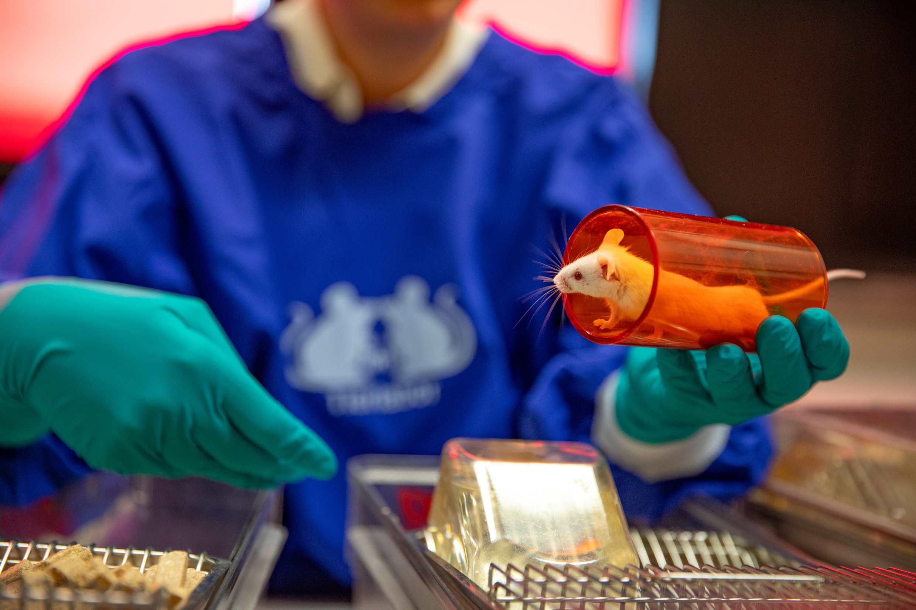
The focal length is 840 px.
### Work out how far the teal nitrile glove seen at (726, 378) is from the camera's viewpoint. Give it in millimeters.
~309 mm

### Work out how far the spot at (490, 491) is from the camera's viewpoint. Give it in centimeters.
~31.7 cm

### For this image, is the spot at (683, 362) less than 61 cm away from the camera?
Yes

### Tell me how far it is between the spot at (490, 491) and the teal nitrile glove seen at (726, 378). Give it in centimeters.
~9.7 cm

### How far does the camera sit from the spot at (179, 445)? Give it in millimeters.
~367 mm

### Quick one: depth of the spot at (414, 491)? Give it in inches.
~15.9 in

